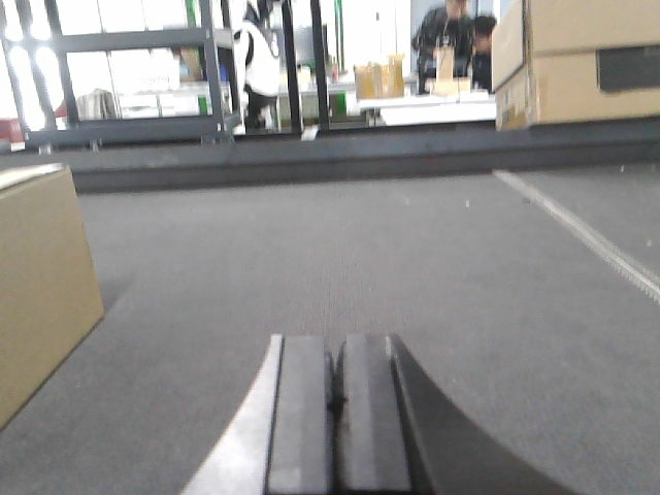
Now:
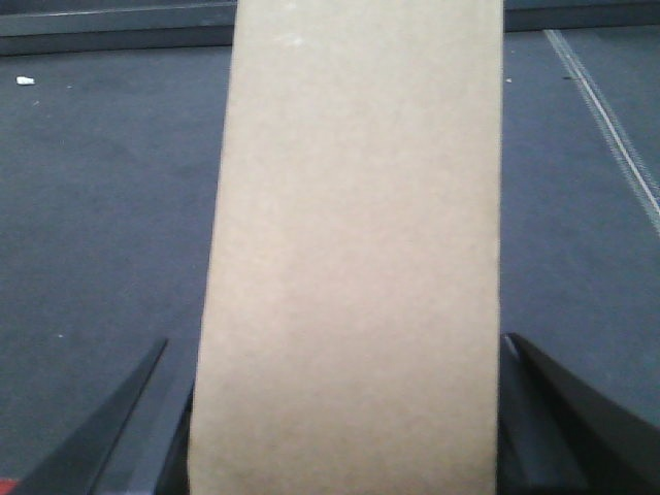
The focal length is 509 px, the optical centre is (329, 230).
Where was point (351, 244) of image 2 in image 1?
out of view
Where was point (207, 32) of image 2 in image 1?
[153, 177]
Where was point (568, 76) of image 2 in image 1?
[527, 200]
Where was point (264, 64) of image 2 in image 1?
out of view
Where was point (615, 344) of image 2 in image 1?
out of view
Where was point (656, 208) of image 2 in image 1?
out of view
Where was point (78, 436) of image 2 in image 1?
on the gripper
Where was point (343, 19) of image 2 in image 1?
out of view
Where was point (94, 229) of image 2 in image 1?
out of view
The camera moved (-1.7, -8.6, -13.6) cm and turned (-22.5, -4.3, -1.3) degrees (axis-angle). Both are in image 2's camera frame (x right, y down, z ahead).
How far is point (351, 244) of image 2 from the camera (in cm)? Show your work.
Match in image 1: out of view, so can't triangulate
Depth by eye ≈ 8.1 cm
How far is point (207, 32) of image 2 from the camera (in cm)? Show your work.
Match in image 1: (153, 177)
Lens distortion: small
Corrected for the turn = (153, 177) rotated by (22.5, 4.3, 1.3) degrees = (179, -46)
Disparity in y = -46 - 32 = -78 px
Pixels from centre = -46 - 230 = -276 px
Depth = (focal length * move down - pixels from centre * move ahead) / disparity = (509 * (-8.6) - (-276) * (-13.6)) / (-78) = (-4377.4 - 3753.6) / (-78) = -8131 / (-78) = 104.2 cm
